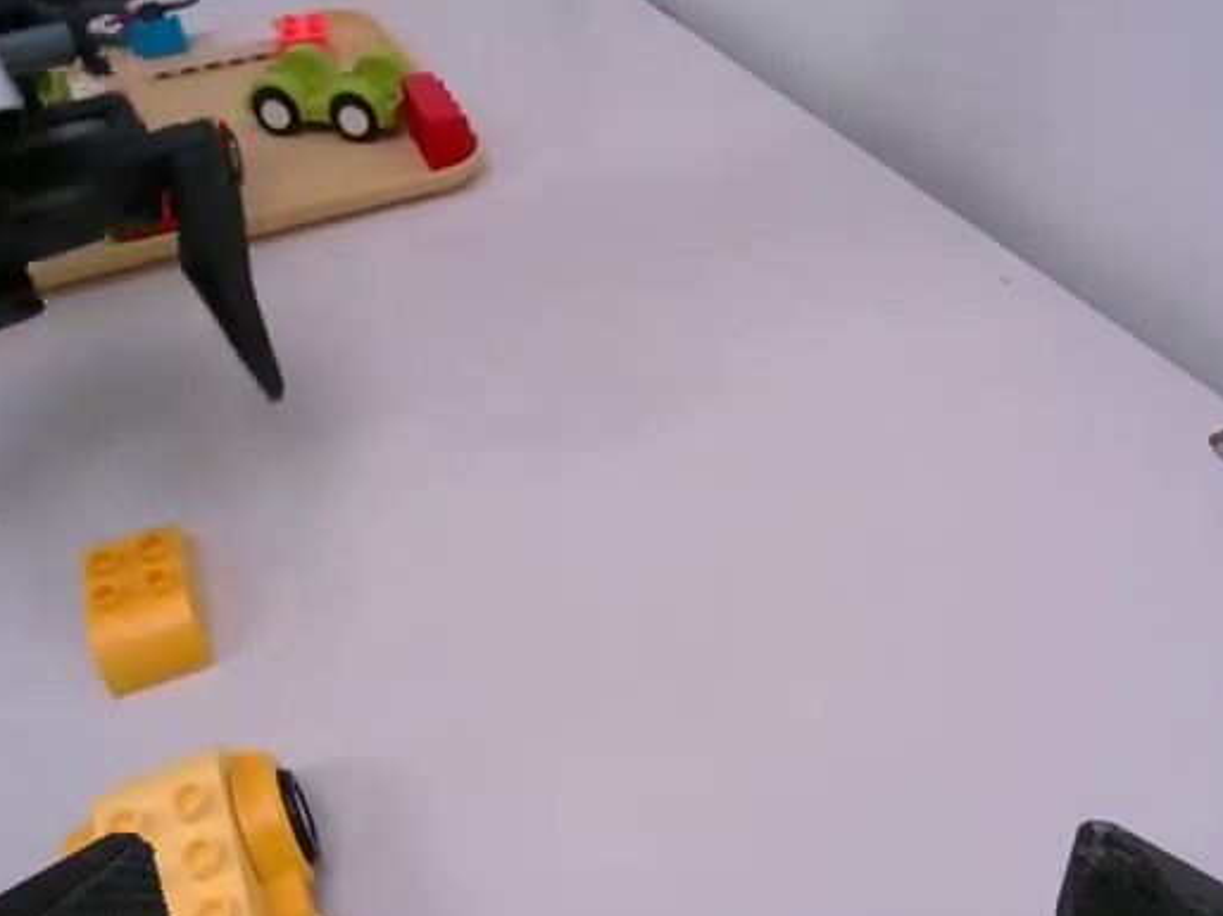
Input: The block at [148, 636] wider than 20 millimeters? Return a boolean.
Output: true
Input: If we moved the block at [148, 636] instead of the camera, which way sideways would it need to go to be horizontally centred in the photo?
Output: right
